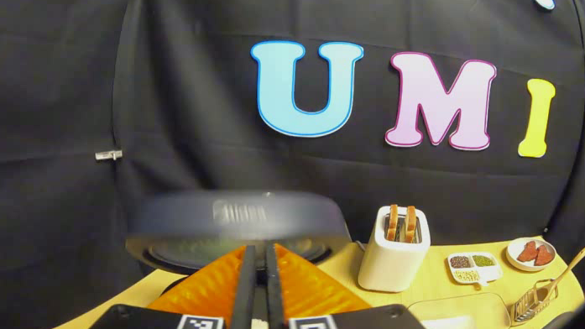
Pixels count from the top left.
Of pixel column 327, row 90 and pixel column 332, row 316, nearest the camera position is pixel column 332, row 316.
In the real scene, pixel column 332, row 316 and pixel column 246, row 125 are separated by 75.5 cm, point to point.
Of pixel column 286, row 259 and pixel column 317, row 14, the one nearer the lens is pixel column 286, row 259.
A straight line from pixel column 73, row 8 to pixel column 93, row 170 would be 62.0 cm long.
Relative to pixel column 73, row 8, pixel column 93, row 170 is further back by 24.2 cm.
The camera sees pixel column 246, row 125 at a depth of 79.2 cm.
